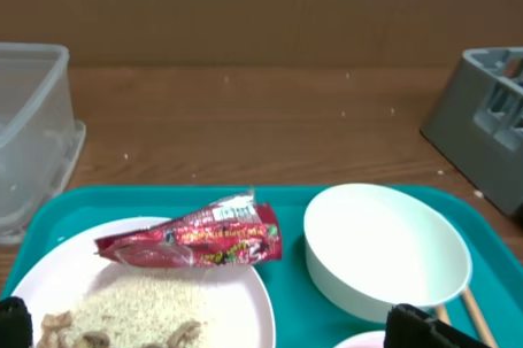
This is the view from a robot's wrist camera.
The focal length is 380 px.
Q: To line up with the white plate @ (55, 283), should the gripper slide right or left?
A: left
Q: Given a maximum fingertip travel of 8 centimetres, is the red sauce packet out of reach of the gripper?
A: yes
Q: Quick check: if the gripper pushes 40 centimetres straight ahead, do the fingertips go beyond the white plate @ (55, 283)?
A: yes
